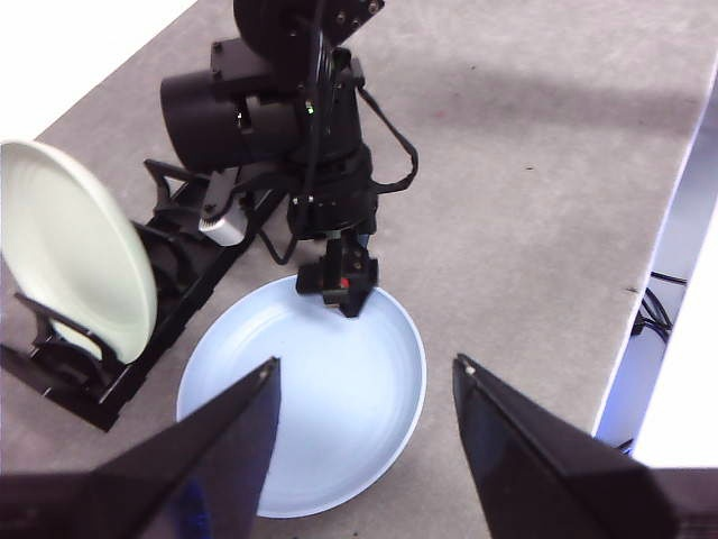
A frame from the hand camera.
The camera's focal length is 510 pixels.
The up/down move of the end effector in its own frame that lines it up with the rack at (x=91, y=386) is 6.9 in down.
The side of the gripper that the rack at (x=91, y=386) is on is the left.
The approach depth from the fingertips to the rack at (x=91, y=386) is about 10.3 in.
